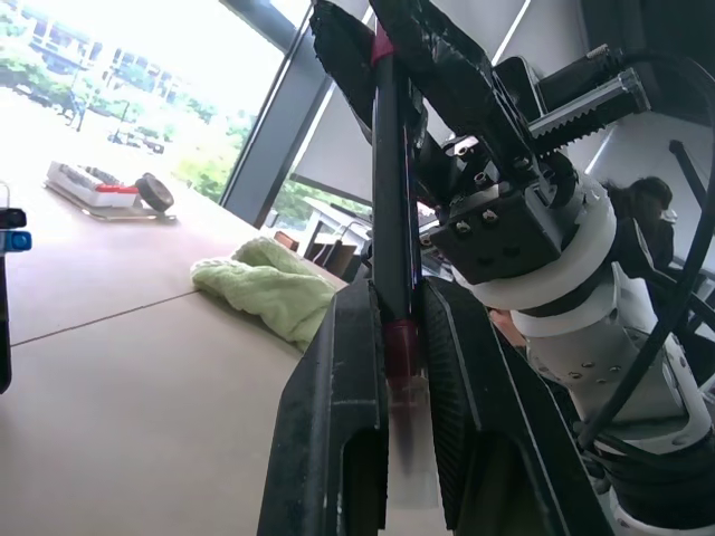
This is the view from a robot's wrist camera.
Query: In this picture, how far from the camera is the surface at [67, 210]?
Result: It's about 42.7 centimeters away.
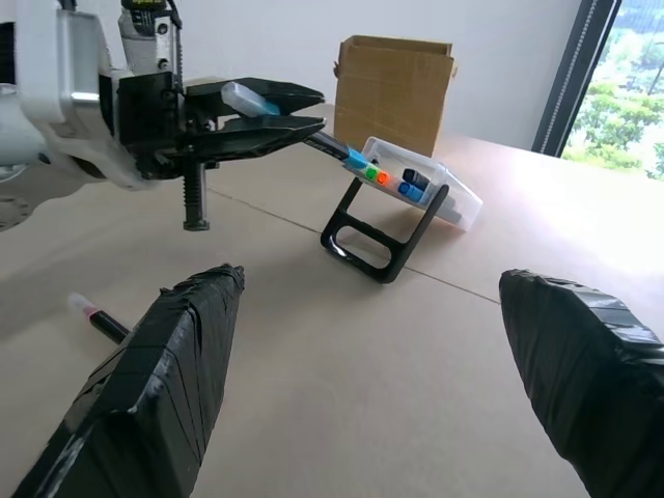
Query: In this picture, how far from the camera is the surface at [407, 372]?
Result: It's about 24.0 centimeters away.
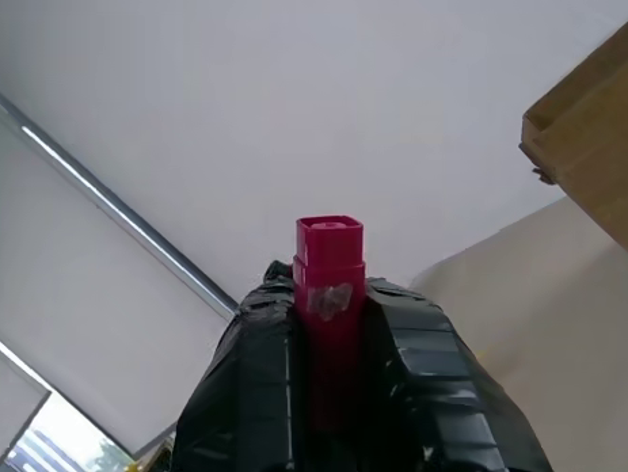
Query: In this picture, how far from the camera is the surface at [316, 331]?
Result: It's about 7.7 centimeters away.
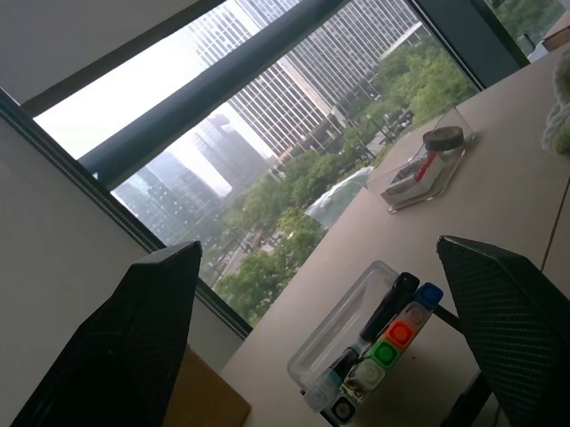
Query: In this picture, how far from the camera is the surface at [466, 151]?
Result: It's about 51.0 centimeters away.
